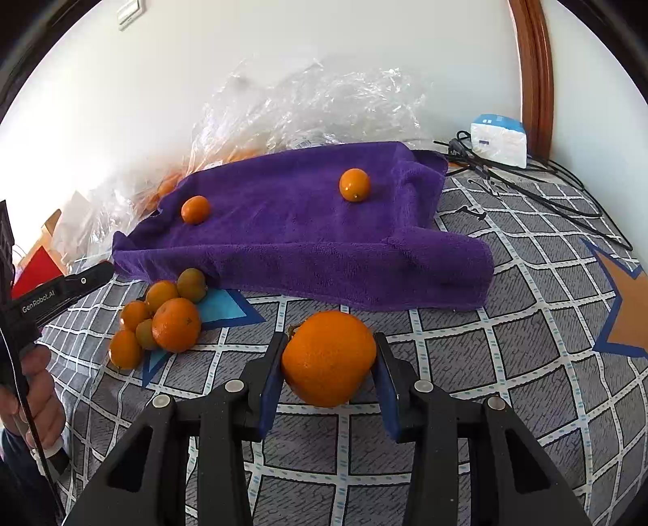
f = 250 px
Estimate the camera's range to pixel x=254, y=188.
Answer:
31.1 centimetres.
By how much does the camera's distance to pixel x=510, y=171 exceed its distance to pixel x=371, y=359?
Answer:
15.8 centimetres.
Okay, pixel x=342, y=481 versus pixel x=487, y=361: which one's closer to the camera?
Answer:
Pixel x=342, y=481.
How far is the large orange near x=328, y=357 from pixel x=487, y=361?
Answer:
8.8 centimetres.
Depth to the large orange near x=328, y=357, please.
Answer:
9.0 centimetres.
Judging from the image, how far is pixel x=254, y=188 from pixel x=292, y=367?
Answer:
28.1 centimetres.
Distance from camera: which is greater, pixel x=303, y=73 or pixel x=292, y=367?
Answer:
Pixel x=303, y=73.
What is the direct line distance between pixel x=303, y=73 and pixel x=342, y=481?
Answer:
50.6 centimetres.
